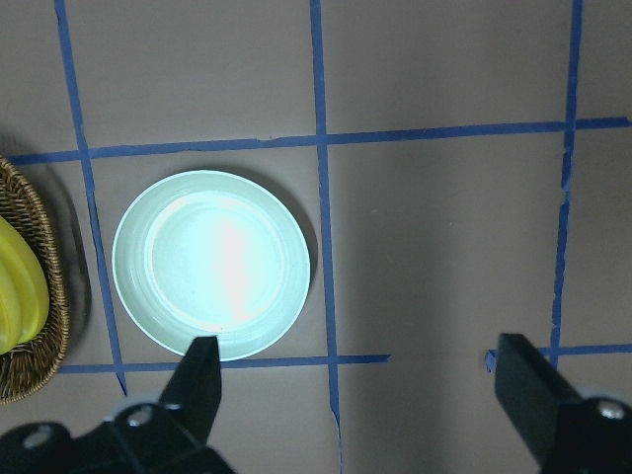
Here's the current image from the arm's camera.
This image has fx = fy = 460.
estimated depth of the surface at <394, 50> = 428mm
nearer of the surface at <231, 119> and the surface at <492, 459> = the surface at <231, 119>
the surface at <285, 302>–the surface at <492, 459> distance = 304mm
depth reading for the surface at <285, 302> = 476mm
